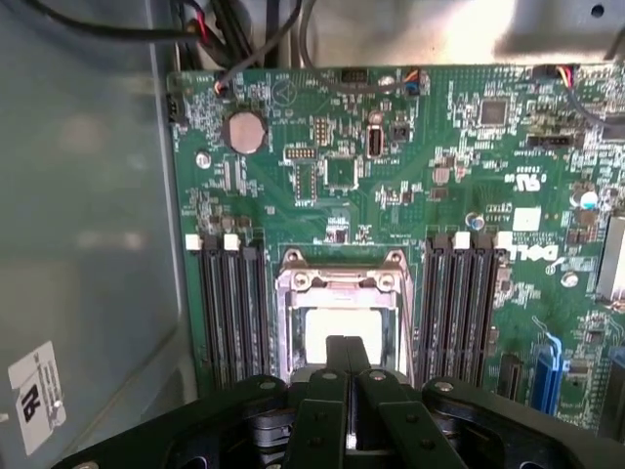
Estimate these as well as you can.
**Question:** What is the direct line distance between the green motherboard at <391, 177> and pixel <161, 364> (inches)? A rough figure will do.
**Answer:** I'd say 6 inches.

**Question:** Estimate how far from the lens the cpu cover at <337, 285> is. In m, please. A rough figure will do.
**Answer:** 0.21 metres.

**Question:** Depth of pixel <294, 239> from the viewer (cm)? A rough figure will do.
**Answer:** Roughly 21 centimetres from the viewpoint.

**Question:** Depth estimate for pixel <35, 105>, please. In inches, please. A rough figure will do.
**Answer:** I'd estimate 4 inches.

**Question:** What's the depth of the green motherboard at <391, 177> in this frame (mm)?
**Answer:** 197 millimetres or so.

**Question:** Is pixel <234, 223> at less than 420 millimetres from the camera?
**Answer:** Yes

